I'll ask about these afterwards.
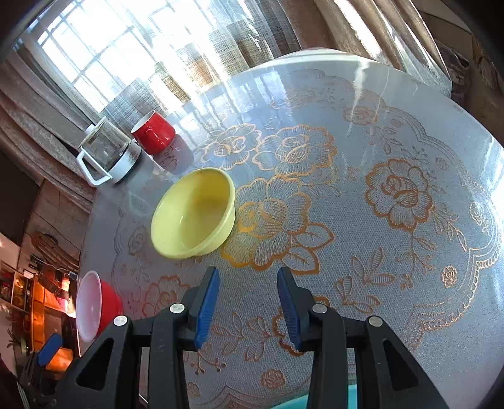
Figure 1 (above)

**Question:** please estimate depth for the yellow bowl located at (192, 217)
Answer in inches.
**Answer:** 9.5 inches

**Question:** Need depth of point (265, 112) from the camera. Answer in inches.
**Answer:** 12.1 inches

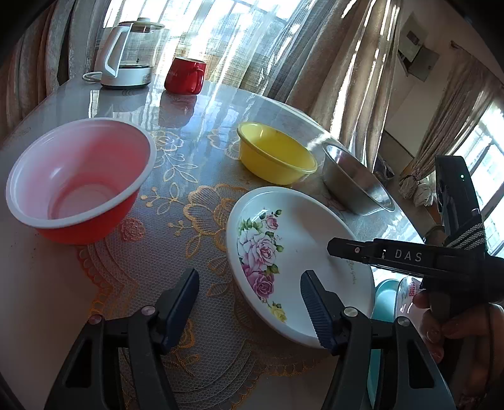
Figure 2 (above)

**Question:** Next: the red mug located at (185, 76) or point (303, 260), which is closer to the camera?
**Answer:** Point (303, 260)

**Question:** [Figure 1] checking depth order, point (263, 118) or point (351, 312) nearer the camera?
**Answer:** Point (351, 312)

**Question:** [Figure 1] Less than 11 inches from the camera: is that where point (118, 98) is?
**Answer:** No

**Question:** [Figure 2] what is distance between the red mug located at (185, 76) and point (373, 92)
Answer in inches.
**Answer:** 46.3 inches

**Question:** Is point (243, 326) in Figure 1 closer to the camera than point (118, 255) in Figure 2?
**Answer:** No

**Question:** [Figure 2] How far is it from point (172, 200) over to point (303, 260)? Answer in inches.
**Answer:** 5.1 inches

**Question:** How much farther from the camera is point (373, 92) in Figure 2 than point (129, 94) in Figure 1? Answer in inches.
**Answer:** 11.5 inches

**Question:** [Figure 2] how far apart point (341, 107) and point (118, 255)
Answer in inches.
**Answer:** 43.9 inches

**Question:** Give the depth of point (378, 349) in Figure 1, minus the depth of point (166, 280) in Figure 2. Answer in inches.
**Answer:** -2.5 inches

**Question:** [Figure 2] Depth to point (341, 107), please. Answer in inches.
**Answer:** 34.6 inches

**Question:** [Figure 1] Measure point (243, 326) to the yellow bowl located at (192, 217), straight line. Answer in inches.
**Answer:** 5.8 inches

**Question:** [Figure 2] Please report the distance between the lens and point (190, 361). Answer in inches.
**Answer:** 3.2 inches

